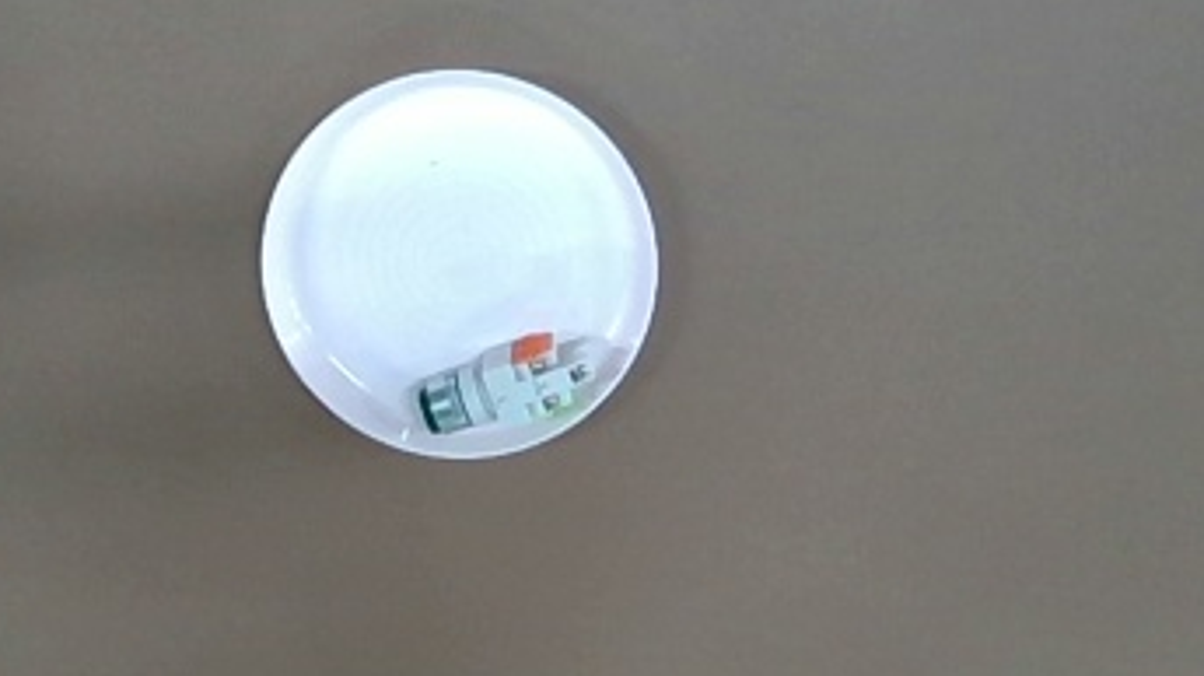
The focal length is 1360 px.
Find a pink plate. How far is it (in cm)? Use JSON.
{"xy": [446, 190], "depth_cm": 63.9}
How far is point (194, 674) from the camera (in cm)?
69.4
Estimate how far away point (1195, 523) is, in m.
0.659
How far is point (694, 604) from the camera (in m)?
0.677
